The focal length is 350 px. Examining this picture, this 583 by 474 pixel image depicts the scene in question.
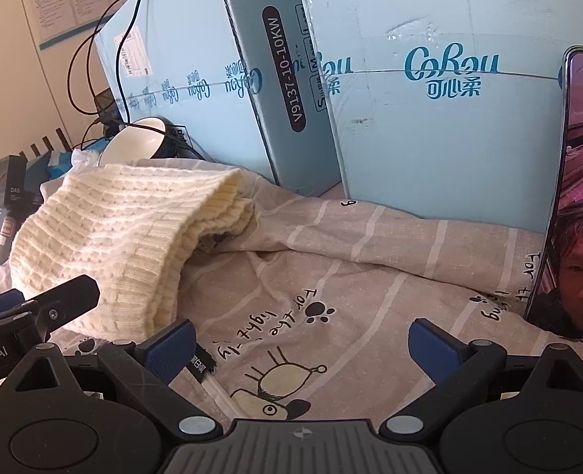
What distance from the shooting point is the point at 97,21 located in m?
1.488

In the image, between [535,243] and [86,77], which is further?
[86,77]

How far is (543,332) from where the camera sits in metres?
0.153

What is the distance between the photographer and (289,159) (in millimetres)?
317

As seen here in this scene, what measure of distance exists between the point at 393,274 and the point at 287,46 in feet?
0.690

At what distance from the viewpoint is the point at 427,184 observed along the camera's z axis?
0.211 m

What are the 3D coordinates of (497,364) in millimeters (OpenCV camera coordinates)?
(51, 32, 73)

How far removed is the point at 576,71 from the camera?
11.1 cm

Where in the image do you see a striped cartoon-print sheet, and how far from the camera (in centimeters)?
(359, 264), 22.3 centimeters

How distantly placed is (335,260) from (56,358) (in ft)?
0.612

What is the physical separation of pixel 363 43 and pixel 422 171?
8.7cm

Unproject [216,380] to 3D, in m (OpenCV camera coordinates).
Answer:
(-0.045, 0.085, 0.196)

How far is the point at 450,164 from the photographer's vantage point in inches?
7.65

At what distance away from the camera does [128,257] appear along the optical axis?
0.759 ft

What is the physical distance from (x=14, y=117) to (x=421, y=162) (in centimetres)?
198.1

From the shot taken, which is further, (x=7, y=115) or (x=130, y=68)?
(x=7, y=115)

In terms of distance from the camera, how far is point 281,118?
0.973 ft

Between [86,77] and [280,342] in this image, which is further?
[86,77]
